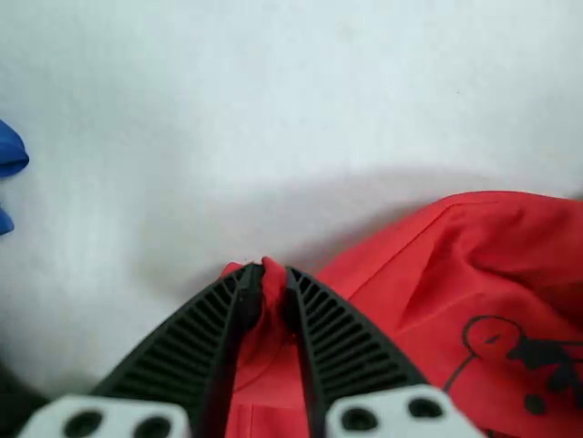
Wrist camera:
(1) Looking at this photo, what's the depth of the red shirt near (474, 275)? Measure in cm.
Solution: 17.9 cm
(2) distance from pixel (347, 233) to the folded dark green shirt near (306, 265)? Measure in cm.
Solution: I can't tell, because I don't see any folded dark green shirt.
